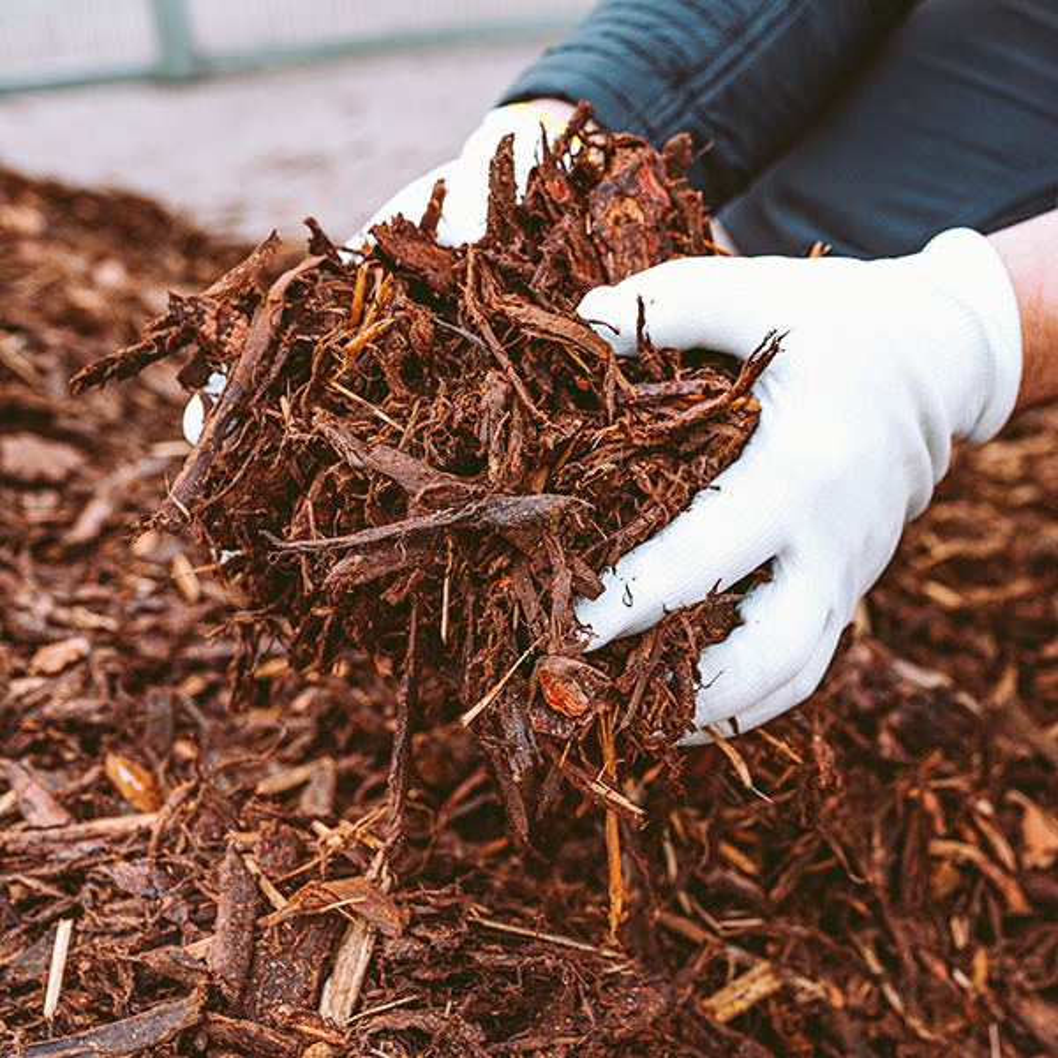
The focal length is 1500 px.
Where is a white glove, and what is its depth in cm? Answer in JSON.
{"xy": [813, 445], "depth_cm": 50.6}
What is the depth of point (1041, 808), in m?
0.66
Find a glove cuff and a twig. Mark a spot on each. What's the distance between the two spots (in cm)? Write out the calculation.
Glove cuff: pixel (972, 334), depth: about 54.4 cm
Twig: pixel (402, 732), depth: about 49.4 cm
Difference across the image: about 24.5 cm
Depth difference = 54.4 - 49.4 = 5.0 cm
Distance = sqrt(difference across the image^2 + depth difference^2) = sqrt(24.5^2 + 5.0^2) = 25.0 cm
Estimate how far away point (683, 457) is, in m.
0.49
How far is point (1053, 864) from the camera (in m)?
0.64
